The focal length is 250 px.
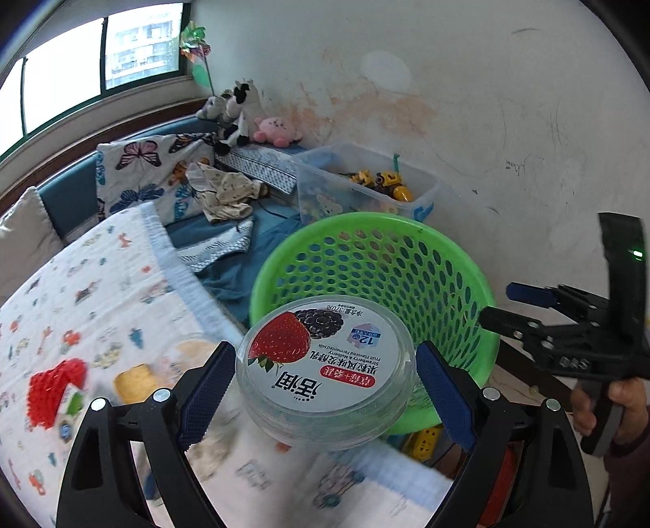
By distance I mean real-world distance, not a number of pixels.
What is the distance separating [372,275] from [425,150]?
601mm

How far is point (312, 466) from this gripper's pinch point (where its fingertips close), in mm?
118

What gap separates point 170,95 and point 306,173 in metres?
1.491

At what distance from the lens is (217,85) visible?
3.603ft

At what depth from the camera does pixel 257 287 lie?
249 millimetres

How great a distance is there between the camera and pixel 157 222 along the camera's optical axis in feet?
1.193

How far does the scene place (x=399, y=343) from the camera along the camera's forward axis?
123 mm

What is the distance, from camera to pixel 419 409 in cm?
18.1

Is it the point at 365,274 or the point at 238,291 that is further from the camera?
the point at 238,291

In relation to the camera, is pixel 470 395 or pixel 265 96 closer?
pixel 470 395

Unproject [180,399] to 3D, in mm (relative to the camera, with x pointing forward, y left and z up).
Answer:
(69, 50, -43)

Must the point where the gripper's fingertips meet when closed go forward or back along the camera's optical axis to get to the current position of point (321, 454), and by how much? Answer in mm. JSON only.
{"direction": "forward", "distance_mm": 33}

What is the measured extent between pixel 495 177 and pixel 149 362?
92.3 centimetres

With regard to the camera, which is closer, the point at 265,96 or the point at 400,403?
the point at 400,403

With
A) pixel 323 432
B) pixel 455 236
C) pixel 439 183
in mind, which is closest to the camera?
pixel 323 432

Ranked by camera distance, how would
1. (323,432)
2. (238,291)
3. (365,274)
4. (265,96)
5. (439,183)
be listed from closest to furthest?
(323,432) < (365,274) < (238,291) < (439,183) < (265,96)

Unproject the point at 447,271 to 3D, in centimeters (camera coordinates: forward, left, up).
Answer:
(31.1, -16.8, 0.6)

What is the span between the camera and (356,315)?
138 millimetres

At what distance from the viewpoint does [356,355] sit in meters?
0.118

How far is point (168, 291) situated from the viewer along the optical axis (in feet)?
0.861

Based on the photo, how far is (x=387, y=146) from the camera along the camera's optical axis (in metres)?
0.806

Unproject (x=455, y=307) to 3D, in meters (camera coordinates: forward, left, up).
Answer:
(0.306, -0.178, -0.042)

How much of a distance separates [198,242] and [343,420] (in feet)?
2.798

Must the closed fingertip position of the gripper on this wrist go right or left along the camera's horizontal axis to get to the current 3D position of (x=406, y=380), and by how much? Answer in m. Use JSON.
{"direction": "right", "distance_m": 0.040}

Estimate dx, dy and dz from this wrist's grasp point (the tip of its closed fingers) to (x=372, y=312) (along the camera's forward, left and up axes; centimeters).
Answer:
(0.8, -2.7, 1.5)

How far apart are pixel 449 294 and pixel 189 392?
328 millimetres

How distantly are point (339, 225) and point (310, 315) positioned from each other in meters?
0.206
